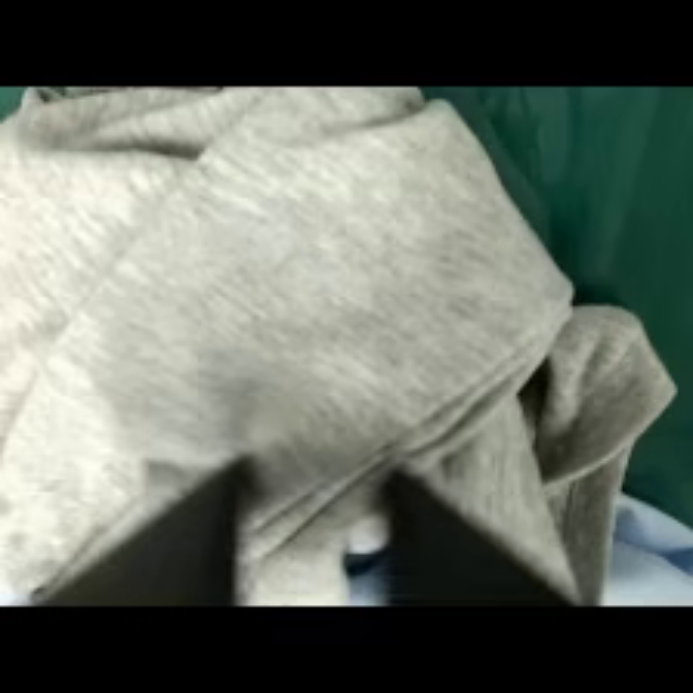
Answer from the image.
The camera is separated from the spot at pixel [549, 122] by 0.18 m.
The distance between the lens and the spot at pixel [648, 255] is 0.19 m.
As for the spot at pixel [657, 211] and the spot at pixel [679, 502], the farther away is the spot at pixel [679, 502].
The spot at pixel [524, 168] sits 0.18 m from the camera.
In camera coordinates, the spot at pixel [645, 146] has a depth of 0.18 m.
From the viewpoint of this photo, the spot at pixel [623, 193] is 0.19 m away.
